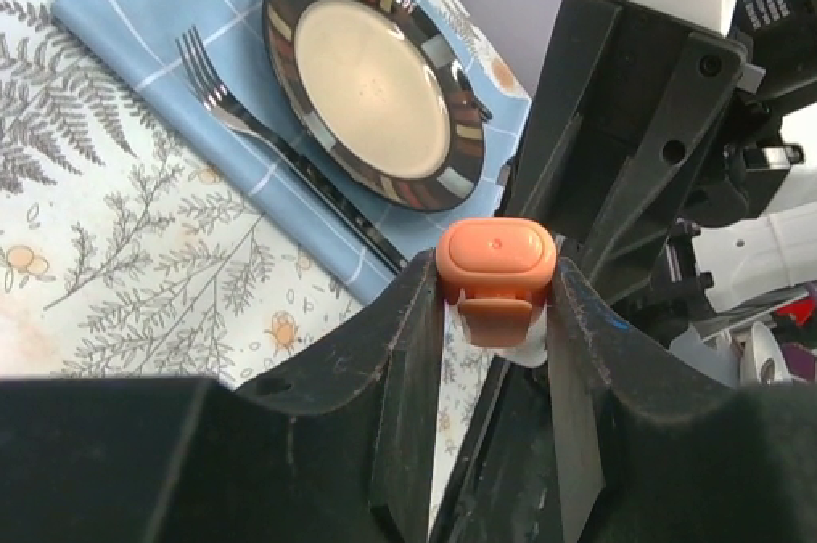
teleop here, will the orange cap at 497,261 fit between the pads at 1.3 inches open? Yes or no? Yes
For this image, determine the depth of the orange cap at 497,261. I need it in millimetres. 117 millimetres
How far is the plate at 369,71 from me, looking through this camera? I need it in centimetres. 50.3 centimetres
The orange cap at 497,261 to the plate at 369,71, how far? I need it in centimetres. 41.4 centimetres
